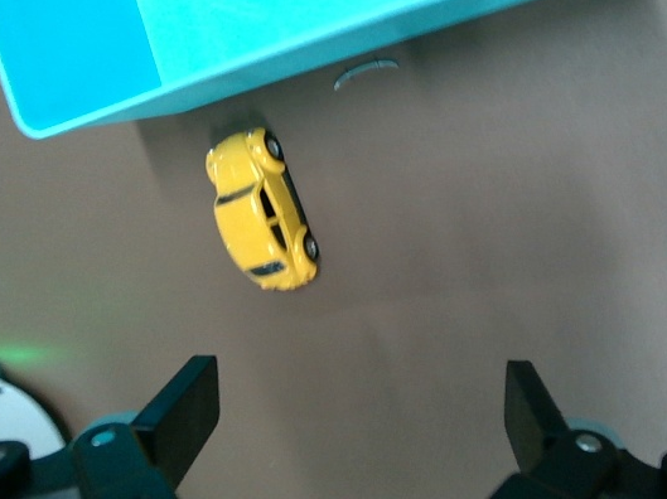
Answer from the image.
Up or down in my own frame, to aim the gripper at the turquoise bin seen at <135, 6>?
up

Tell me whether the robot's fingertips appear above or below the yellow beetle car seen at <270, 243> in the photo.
Below

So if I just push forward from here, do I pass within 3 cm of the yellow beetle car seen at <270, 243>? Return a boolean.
False

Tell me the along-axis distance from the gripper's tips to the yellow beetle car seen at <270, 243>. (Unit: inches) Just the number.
5.4

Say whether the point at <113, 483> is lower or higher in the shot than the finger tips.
Lower

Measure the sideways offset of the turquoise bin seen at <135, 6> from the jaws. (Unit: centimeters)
left by 16.3

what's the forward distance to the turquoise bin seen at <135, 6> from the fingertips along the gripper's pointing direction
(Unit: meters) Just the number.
0.177

